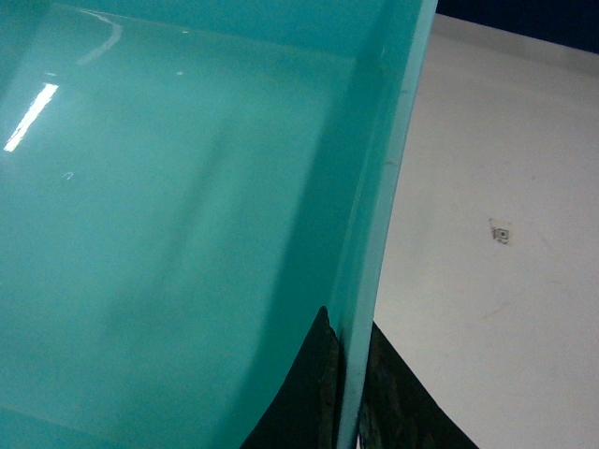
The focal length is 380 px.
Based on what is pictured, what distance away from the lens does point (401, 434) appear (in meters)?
0.06

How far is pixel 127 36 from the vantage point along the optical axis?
21.5 cm

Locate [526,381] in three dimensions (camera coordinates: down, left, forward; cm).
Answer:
(9.6, -14.2, 24.1)

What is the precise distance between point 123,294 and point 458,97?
1.016ft

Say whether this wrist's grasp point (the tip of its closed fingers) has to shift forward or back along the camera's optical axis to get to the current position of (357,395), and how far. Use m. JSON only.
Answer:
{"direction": "back", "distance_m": 0.027}

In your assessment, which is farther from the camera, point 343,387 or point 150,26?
point 150,26

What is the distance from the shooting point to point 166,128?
19.9 cm

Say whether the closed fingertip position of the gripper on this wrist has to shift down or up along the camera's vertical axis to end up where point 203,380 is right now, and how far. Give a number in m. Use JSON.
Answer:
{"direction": "down", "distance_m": 0.042}

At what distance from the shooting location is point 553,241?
283mm

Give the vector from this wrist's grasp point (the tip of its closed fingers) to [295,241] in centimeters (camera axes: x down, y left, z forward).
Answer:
(-1.8, 1.4, 7.9)

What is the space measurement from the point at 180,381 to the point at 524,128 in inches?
13.10

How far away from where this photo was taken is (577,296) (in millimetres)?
266

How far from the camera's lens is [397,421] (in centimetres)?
6.4

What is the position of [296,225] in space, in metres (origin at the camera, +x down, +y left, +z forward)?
(-0.003, 0.005, 0.182)

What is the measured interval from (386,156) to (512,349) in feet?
0.71

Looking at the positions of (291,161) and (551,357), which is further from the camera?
(551,357)

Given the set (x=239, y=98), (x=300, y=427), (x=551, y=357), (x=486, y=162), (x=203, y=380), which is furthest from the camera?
(x=486, y=162)

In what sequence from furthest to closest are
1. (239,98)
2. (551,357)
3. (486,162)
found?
(486,162) → (551,357) → (239,98)

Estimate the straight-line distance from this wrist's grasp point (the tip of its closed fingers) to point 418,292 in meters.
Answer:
0.18

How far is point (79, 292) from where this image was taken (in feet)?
0.58

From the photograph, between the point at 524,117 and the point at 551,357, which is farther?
the point at 524,117

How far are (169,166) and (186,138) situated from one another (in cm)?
1.7

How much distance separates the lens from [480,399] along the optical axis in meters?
0.23

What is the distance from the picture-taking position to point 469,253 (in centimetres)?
27.5

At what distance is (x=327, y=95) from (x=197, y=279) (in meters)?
0.12

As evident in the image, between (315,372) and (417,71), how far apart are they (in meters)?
0.07

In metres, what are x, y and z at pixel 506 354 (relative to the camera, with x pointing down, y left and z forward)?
(0.081, -0.132, 0.247)
